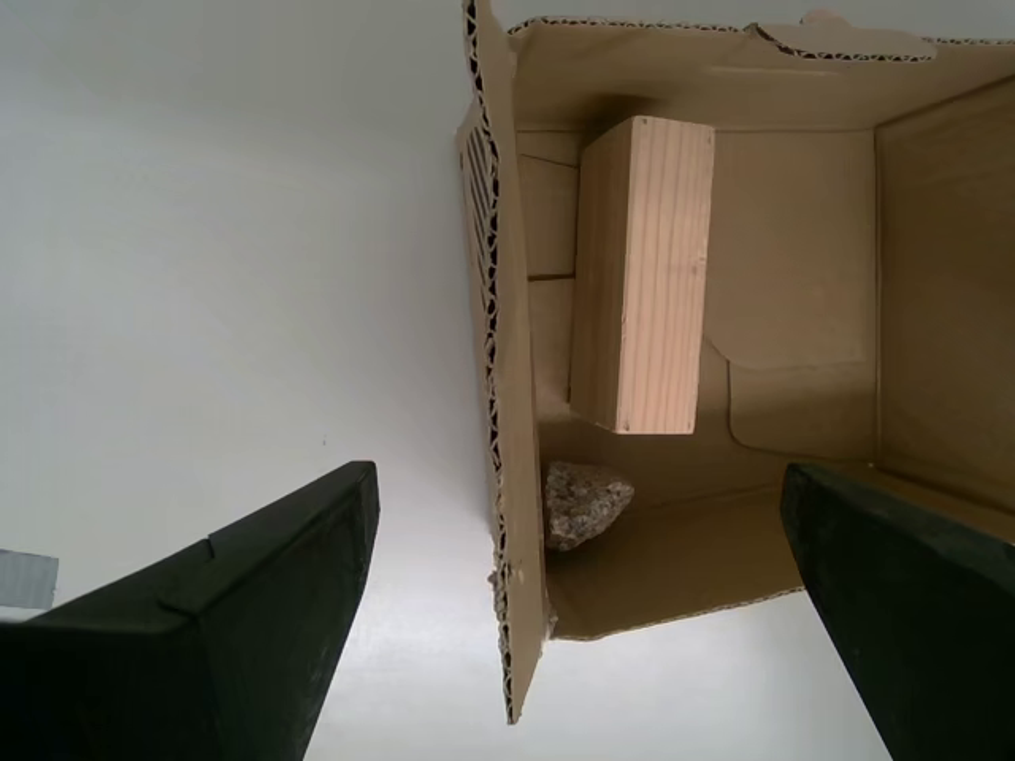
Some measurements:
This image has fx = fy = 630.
> What's the depth to the wooden block at pixel (x=646, y=173)?
[A] 24.0 centimeters [B] 12.6 centimeters [C] 45.8 centimeters
A
> Length of the wooden block at pixel (x=646, y=173)?
[A] 80.6 centimeters [B] 22.9 centimeters [C] 43.0 centimeters [D] 12.2 centimeters
D
> How far off is the rock from whoever took this picture?
[A] 13.2 centimeters [B] 27.0 centimeters
B
> How far is it from the rock at pixel (x=587, y=495) over to the wooden block at pixel (x=646, y=173)?
[A] 13.4 centimeters [B] 9.2 centimeters [C] 6.3 centimeters
A
